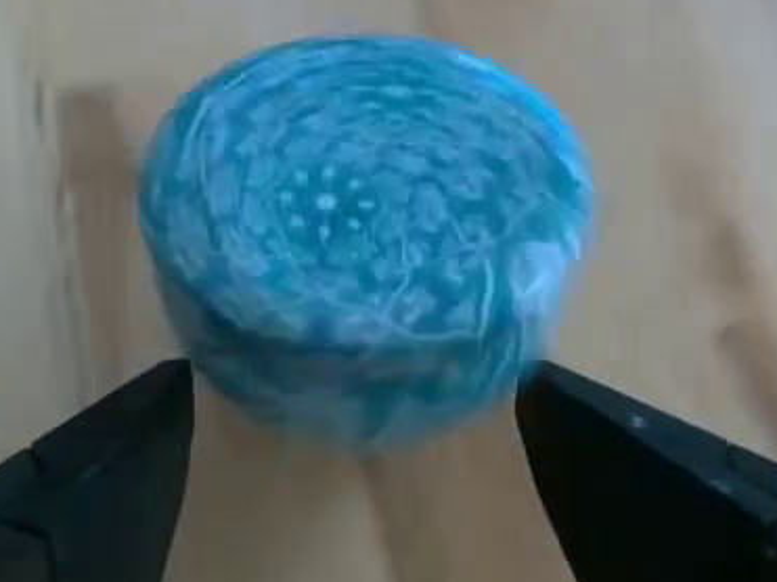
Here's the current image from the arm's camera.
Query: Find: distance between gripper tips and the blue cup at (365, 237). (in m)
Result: 0.03
